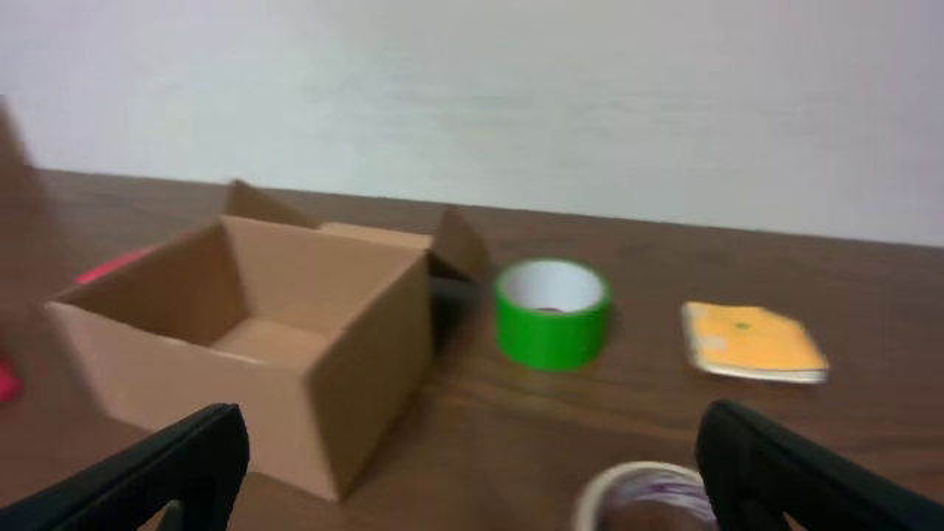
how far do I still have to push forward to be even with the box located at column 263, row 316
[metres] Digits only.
0.292

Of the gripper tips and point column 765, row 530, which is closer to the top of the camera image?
The gripper tips.

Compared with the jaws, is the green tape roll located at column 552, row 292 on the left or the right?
right

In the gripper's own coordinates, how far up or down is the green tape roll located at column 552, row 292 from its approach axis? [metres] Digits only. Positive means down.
0.126

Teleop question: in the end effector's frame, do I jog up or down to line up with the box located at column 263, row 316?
down

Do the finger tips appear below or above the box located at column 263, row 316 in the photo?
Below.

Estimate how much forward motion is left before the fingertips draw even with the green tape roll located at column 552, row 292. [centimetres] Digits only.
29.9

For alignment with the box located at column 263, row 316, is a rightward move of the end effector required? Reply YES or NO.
NO.

